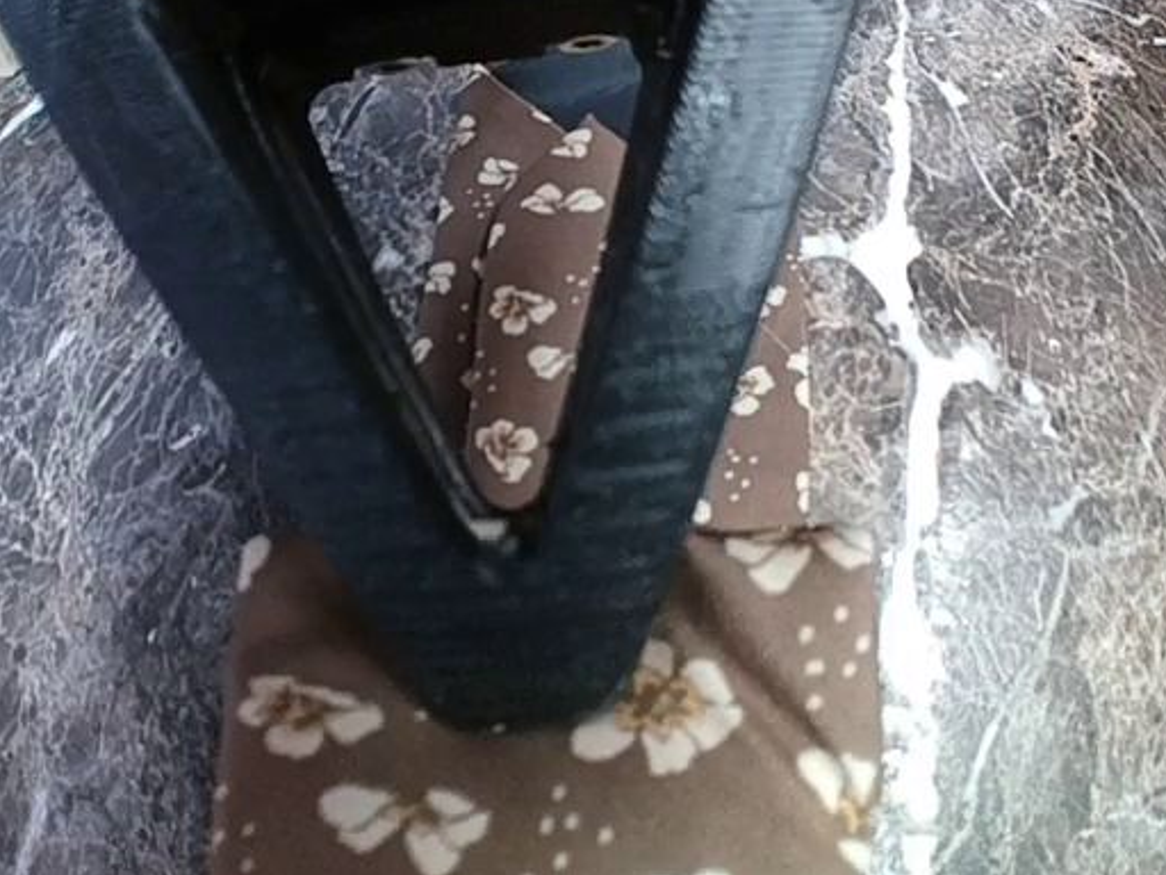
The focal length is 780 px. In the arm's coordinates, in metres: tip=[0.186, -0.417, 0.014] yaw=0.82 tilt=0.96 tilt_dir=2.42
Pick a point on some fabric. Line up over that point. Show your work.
Fabric: at (732, 766)
Going straight down, the gripper lands at: (541, 756)
Offset right in the image: about 0.018 m
Offset up in the image: about -0.003 m
Image right, in the arm's axes = (cos(yaw), sin(yaw)) = (cos(0.82), sin(0.82)) = (0.682, 0.731)
Image up, in the arm's axes = (-sin(yaw), cos(yaw)) = (-0.731, 0.682)
Move = offset right * image right + offset up * image up = 0.018 * (0.682, 0.731) + (-0.003) * (-0.731, 0.682) = (0.014, 0.011) m
Target = tip + move = (0.186, -0.417) + (0.014, 0.011) = (0.200, -0.406) m
Distance to move = sqrt(0.014^2 + 0.011^2) = 0.018 m
Already lined up (within 0.02 m)? 0.018 < 0.02, so yes
